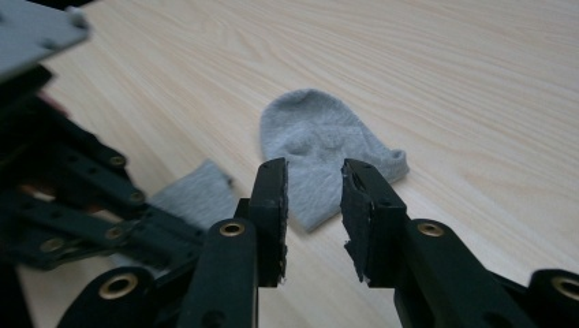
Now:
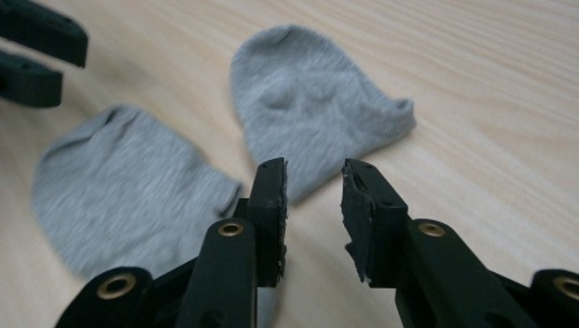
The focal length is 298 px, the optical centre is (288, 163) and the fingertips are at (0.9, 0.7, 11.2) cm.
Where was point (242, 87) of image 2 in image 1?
[269, 135]
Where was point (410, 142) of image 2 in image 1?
[404, 185]
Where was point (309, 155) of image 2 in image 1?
[322, 192]
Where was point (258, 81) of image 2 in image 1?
[282, 131]
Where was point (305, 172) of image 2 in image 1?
[319, 206]
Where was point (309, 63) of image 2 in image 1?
[323, 118]
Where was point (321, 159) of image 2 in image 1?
[332, 195]
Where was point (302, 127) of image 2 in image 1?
[317, 170]
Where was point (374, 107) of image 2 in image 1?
[375, 155]
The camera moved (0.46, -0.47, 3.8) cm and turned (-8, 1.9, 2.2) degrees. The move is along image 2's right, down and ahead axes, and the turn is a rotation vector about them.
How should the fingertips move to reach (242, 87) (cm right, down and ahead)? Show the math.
Same point in image 1: (269, 135)
Lens distortion: small
With the camera's turn undone = (269, 135) rotated by (8, -1.9, -2.2) degrees = (257, 93)
Parallax in x = 257 − 242 = 15 px
Pixels from centre = 257 − 288 = -31 px
Depth = (focal length × move right − pixels from centre × move ahead) / parallax = (298 × 0.46 − (-31) × 3.8) / 15 = (137.08 − (-117.8)) / 15 = 254.88 / 15 = 17.0 cm
Right of the camera = (x − centre x) × depth / focal length = (242 − 288) × 17.0 / 298 = -2.6 cm
Down from the camera = (y − centre y) × depth / focal length = (87 − 163) × 17.0 / 298 = -4.3 cm
Offset = (right, down, depth) − fingertips = (-2.6, -4.3, 17.0) − (0.9, 0.7, 11.2) = (-3.5, -5.0, 5.8) cm
If I closed now, would that point be between the fingertips? no
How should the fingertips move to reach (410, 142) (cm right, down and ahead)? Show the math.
Same point in image 1: (404, 185)
Lens distortion: small
With the camera's turn undone = (404, 185) rotated by (8, -1.9, -2.2) degrees = (393, 139)
Parallax in x = 393 − 410 = -17 px
Pixels from centre = 393 − 288 = 105 px
Depth = (focal length × move right − pixels from centre × move ahead) / parallax = (298 × 0.46 − 105 × 3.8) / (-17) = (137.08 − 399) / (-17) = -261.92 / (-17) = 15.4 cm
Right of the camera = (x − centre x) × depth / focal length = (410 − 288) × 15.4 / 298 = 6.3 cm
Down from the camera = (y − centre y) × depth / focal length = (142 − 163) × 15.4 / 298 = -1.1 cm
Offset = (right, down, depth) − fingertips = (6.3, -1.1, 15.4) − (0.9, 0.7, 11.2) = (5.4, -1.8, 4.2) cm
If I closed now, would that point be between the fingertips? no
